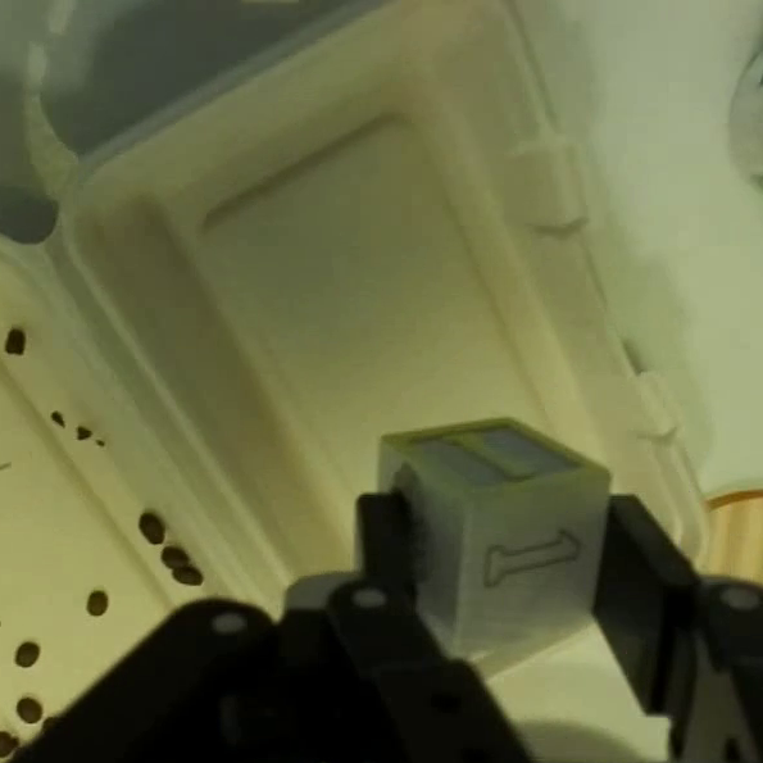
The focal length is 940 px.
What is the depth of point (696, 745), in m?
0.124
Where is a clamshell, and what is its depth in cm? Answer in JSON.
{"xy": [139, 412], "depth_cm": 28.6}
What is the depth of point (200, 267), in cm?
30.5
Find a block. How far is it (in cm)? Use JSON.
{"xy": [505, 532], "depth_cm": 15.6}
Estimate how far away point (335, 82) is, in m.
0.282
